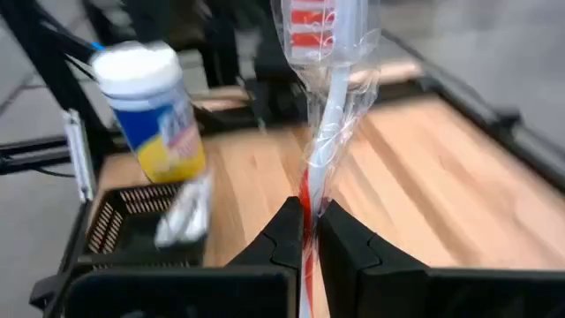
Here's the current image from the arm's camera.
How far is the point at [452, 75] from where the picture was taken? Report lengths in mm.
Approximately 2500 mm.
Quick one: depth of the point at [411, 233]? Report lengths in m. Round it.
Approximately 0.41 m.
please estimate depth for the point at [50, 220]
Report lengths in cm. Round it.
Approximately 145 cm.
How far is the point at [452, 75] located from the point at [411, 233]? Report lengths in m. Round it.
Approximately 2.61 m.
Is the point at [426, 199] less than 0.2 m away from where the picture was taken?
No.
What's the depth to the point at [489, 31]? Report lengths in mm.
Approximately 3154 mm.
